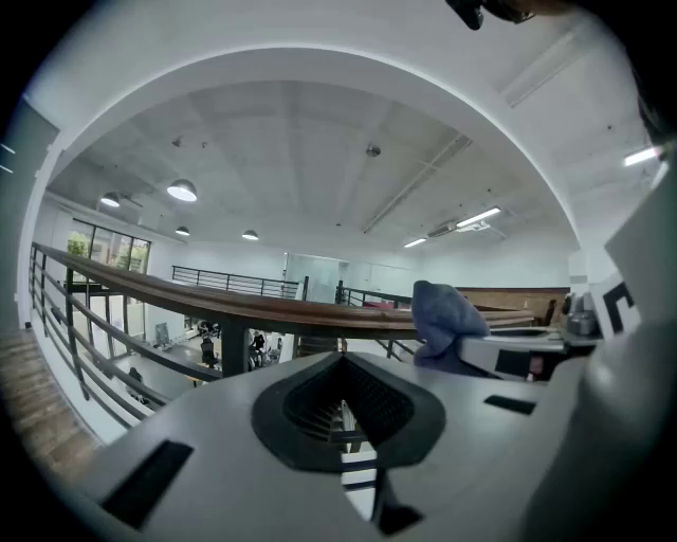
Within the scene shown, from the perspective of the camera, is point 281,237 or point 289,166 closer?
point 289,166

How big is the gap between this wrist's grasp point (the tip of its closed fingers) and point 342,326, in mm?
264

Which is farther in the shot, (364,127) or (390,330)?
(364,127)

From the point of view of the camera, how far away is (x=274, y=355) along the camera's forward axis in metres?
5.402

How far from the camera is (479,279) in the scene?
4059 mm

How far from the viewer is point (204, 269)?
5.707 meters

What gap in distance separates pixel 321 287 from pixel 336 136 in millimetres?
6548

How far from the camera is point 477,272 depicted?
13.639ft

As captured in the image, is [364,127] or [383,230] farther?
[383,230]

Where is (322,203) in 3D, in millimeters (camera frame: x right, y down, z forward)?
(-625, -2306, 5004)

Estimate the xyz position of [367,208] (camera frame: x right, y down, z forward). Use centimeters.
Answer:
(85.8, -212.3, 491.5)

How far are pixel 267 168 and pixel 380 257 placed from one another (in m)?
5.345

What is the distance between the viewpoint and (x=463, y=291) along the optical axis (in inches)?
182.00

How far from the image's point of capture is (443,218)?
4.251m

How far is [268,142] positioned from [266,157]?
18.98 inches

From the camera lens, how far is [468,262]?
4541 mm

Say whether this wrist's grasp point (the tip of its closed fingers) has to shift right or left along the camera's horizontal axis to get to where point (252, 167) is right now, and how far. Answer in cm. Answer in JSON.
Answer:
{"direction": "left", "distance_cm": 220.1}

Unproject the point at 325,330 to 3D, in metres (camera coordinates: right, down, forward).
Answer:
(-0.037, 0.134, 0.359)

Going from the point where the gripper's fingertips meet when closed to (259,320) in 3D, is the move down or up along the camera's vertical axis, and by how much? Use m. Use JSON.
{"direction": "down", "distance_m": 0.052}

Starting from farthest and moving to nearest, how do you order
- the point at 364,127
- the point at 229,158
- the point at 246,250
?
the point at 246,250
the point at 229,158
the point at 364,127

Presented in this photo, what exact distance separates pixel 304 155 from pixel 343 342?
4944 millimetres

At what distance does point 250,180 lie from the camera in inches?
147.29

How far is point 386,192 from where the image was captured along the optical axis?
3886 mm

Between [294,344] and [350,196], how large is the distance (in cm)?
447.5

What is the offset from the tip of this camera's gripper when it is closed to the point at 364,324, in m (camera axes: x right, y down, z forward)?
(0.048, 0.070, 0.264)

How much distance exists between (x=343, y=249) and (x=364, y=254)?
37.05 inches

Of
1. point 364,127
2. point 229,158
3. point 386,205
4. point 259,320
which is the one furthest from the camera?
point 386,205
